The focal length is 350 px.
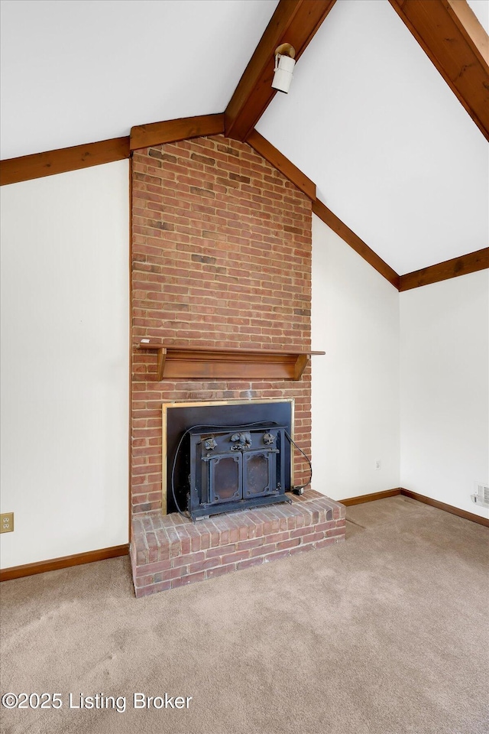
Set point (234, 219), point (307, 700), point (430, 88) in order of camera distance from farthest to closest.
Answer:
1. point (234, 219)
2. point (430, 88)
3. point (307, 700)

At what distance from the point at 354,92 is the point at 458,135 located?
0.73 meters

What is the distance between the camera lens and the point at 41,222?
2.24 meters

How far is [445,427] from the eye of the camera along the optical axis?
10.9 feet

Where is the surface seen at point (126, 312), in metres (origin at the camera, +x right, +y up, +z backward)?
(-0.85, 0.39, -2.48)

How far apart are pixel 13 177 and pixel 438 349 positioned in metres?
3.71

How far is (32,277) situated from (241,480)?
1.95m

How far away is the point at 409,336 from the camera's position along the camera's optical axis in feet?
12.1

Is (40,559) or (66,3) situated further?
(40,559)

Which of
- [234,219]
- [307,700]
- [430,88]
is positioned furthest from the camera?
[234,219]

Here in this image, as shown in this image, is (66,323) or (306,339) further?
(306,339)

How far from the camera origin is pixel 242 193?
285 centimetres

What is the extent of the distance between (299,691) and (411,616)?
792mm

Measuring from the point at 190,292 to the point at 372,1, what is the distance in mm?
1897

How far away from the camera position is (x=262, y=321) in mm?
2904

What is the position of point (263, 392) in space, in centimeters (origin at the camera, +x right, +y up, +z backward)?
(16, -21, -289)

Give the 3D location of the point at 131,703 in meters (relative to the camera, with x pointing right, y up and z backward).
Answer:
(-0.44, -1.32, -1.35)

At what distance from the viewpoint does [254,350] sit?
8.49 feet

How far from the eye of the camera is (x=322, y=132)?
8.54ft

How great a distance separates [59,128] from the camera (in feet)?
6.81

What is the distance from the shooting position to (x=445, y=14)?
1622 mm

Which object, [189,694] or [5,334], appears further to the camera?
[5,334]

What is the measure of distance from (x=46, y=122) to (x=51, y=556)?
2643 millimetres
